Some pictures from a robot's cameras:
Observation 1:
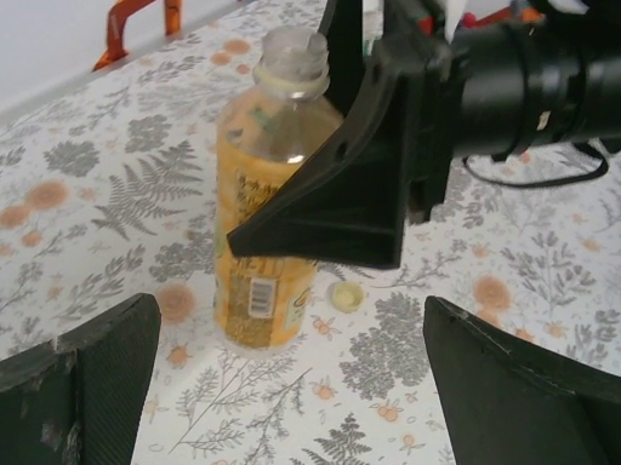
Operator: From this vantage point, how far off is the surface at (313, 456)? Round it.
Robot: 38 cm
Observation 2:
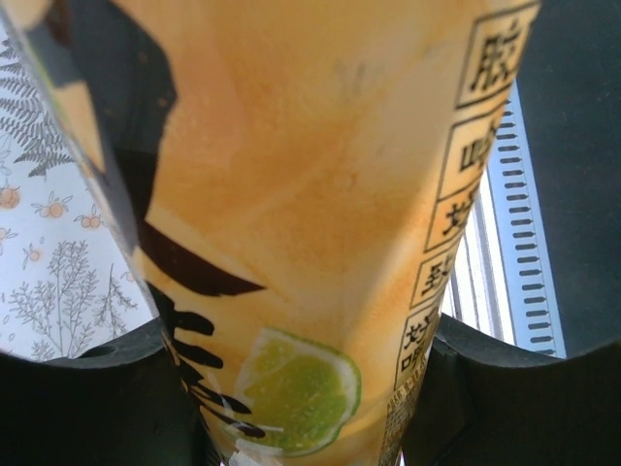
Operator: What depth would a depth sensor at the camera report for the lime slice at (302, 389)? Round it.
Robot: 7 cm
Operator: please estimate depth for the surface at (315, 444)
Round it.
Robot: 8 cm
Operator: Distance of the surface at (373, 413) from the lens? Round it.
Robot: 8 cm
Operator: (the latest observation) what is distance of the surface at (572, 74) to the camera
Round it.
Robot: 35 cm
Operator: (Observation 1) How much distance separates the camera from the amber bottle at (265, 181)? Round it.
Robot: 21 cm
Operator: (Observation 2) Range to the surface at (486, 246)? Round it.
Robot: 33 cm
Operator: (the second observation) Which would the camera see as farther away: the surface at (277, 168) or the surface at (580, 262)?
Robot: the surface at (580, 262)
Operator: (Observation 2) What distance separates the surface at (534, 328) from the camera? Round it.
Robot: 32 cm
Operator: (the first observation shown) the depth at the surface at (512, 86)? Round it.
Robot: 20 cm
